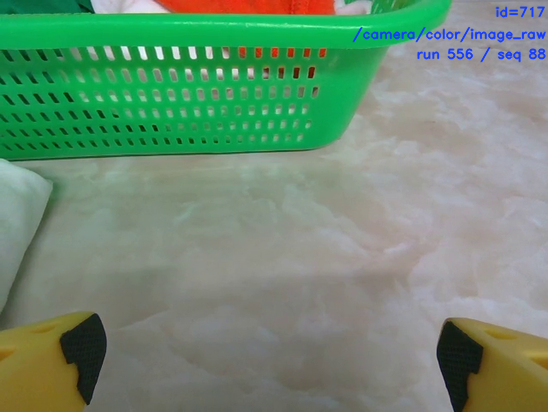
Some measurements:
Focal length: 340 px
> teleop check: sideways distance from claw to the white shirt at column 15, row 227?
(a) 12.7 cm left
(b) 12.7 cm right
a
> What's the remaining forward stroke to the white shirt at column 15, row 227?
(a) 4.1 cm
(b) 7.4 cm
b
